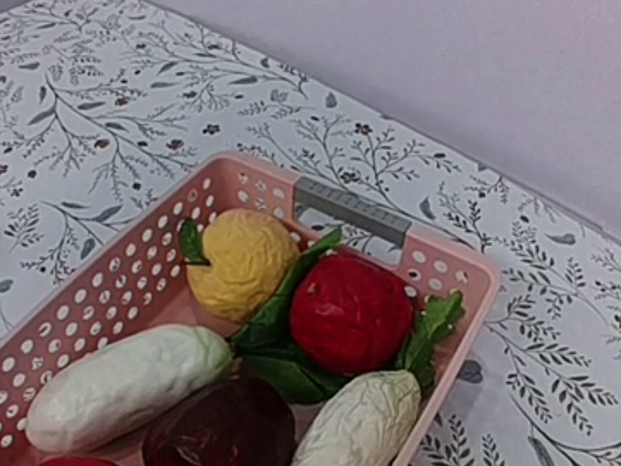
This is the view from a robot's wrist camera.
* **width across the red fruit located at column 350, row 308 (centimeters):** 6.8
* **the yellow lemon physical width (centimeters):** 5.3
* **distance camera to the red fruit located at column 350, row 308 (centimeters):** 32.7
